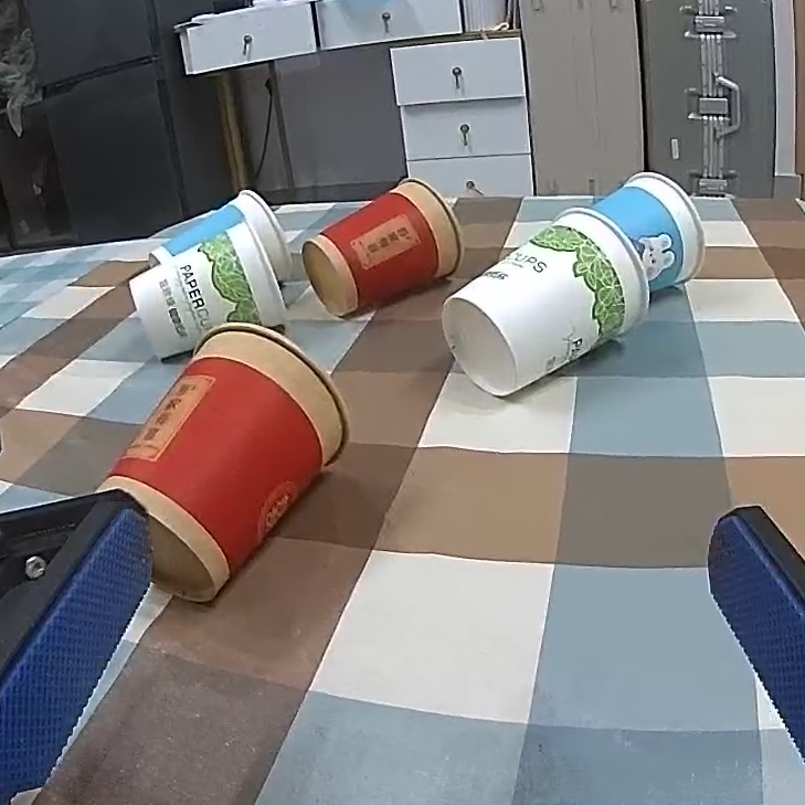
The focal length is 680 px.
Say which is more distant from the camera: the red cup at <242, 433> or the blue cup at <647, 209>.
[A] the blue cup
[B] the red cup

A

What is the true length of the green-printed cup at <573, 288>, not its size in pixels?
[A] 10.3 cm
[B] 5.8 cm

A

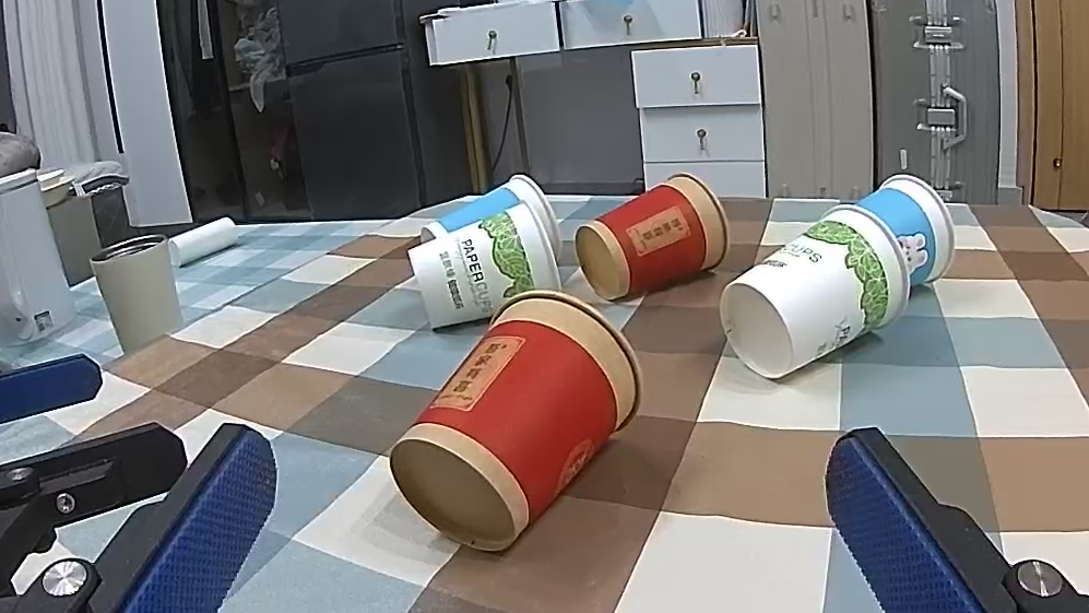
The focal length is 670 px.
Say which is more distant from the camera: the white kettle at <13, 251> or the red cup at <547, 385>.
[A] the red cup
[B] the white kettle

B

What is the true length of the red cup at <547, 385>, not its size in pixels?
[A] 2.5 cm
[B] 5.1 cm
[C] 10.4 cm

C

